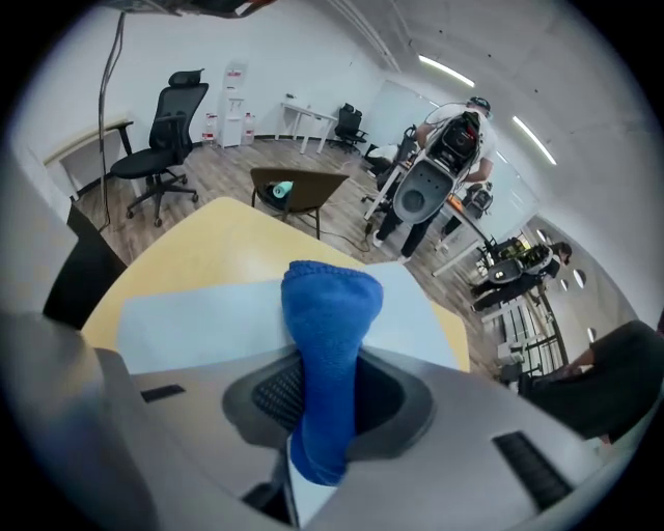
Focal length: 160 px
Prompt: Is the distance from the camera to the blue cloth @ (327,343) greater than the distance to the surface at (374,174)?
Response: no

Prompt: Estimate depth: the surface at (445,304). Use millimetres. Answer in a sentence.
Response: From where the picture was taken, the surface at (445,304) is about 1573mm away.

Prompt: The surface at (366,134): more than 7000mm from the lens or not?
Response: no

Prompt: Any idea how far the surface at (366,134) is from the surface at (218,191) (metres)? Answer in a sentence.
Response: The 3D distance between the surface at (366,134) and the surface at (218,191) comes to 4.619m.

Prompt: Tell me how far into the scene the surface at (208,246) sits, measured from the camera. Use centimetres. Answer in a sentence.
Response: The depth of the surface at (208,246) is 19.6cm.

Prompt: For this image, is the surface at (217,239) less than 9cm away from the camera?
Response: no

